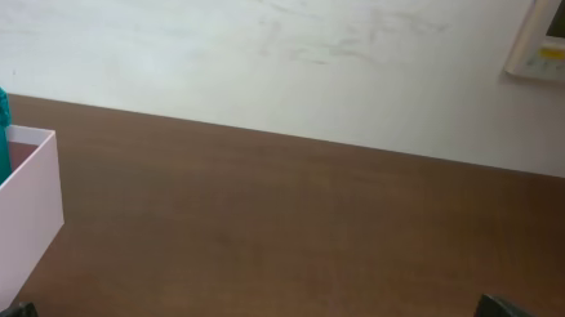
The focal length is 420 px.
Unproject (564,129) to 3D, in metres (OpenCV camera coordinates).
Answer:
(0.402, -0.041, 0.638)

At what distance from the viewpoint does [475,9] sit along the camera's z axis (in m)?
0.560

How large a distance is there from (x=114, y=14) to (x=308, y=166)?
332 mm

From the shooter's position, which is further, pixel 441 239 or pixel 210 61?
pixel 210 61

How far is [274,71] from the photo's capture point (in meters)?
0.591

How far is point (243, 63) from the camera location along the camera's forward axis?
0.584 metres

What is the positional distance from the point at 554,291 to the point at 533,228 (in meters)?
0.119

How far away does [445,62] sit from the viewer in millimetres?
590

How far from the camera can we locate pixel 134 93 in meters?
0.600

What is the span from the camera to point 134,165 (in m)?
0.476

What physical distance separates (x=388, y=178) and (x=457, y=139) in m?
0.148

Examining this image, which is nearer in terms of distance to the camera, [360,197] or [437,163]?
[360,197]

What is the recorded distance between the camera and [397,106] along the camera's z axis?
2.028 ft

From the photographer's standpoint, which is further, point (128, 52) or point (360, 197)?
point (128, 52)

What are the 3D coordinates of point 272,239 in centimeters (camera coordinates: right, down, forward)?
(-1.0, 7.8, 40.3)

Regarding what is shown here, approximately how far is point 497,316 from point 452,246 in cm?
39.1

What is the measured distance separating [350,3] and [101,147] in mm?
364

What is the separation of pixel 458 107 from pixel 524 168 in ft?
0.503

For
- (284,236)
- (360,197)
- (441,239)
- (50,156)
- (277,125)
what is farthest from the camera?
(277,125)

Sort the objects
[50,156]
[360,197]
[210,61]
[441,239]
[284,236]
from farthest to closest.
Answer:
[210,61] > [360,197] > [441,239] > [284,236] > [50,156]

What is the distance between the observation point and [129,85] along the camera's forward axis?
0.594 metres

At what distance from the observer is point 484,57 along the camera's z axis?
58.8 centimetres

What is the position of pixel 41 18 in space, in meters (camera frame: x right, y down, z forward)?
(-0.330, -0.193, 0.548)
